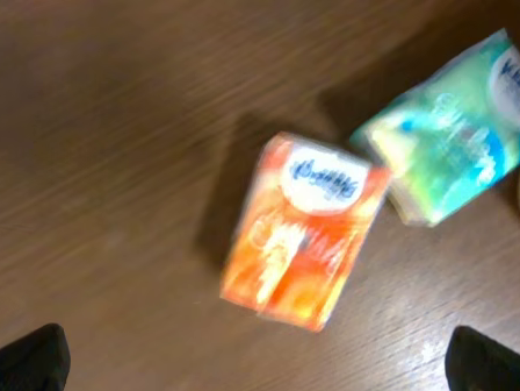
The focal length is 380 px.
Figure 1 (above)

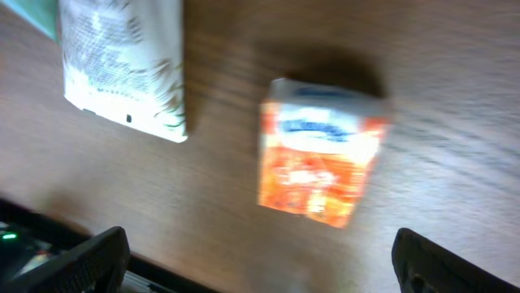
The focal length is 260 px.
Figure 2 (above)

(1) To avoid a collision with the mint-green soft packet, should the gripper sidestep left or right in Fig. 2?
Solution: right
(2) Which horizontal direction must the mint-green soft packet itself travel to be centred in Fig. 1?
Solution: left
